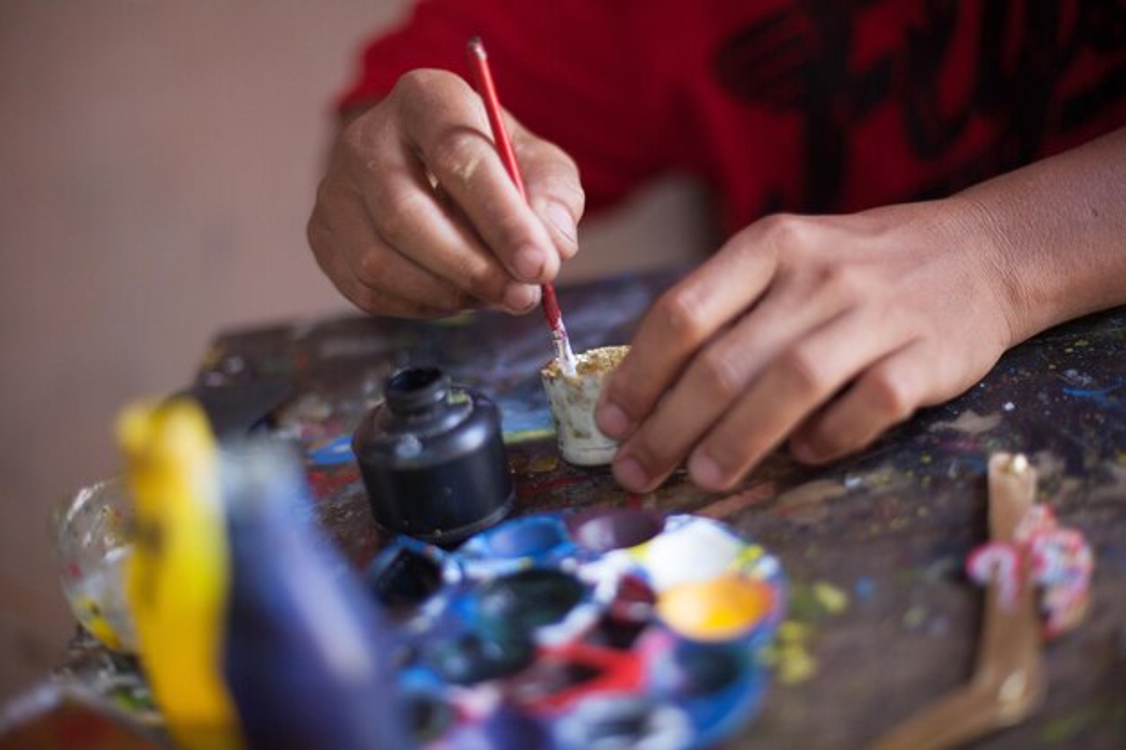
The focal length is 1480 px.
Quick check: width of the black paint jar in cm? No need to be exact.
5
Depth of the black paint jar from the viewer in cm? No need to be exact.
49
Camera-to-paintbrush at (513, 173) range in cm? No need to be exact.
54
